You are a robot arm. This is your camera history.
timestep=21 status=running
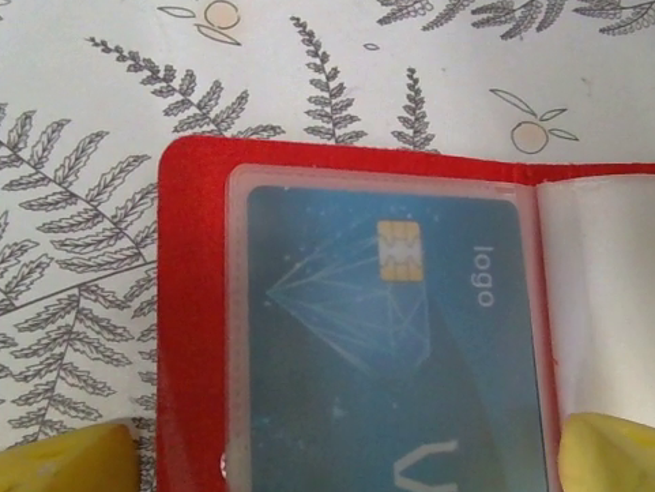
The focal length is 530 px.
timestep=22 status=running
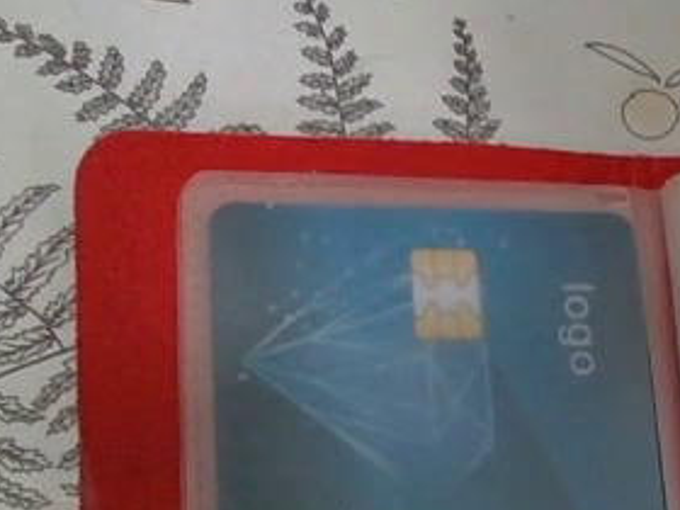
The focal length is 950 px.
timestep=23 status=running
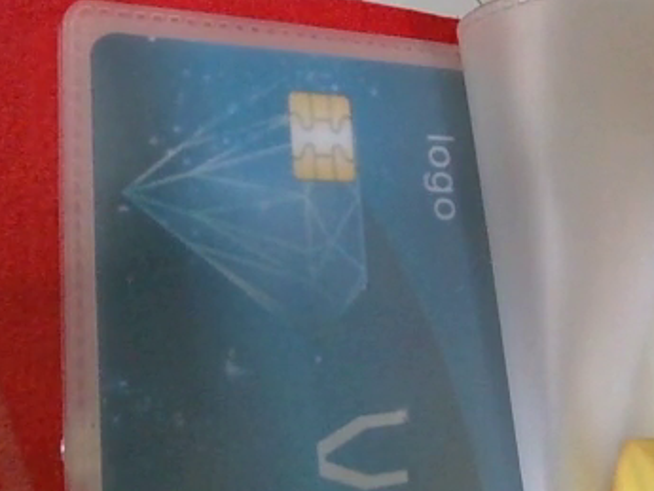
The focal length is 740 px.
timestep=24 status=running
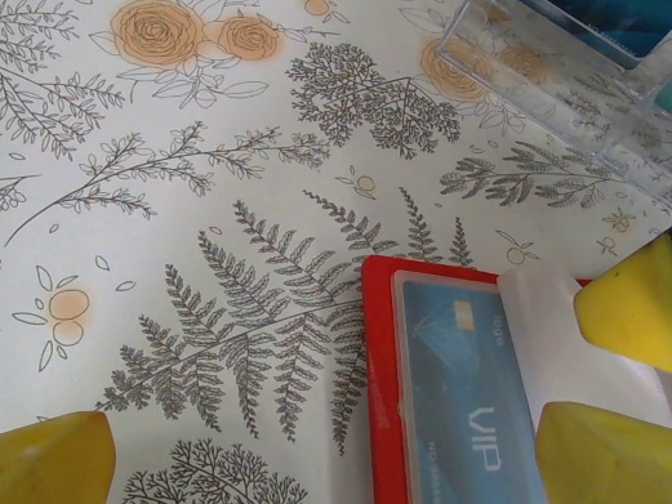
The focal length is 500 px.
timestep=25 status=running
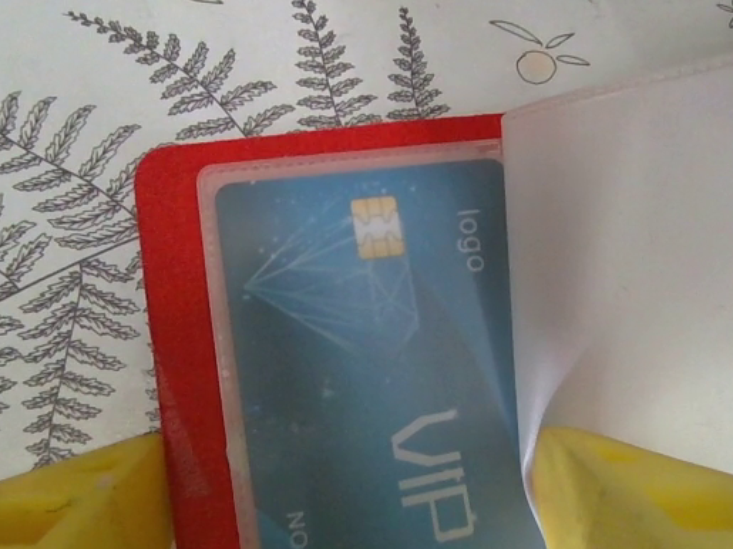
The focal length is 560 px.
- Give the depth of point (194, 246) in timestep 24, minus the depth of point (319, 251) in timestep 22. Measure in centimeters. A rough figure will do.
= 7
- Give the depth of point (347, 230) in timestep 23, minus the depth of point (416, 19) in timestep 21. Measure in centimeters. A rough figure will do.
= -3
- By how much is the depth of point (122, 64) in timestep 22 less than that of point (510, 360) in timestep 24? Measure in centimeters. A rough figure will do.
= 6
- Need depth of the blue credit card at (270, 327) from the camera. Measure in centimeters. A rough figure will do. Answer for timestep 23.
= 9
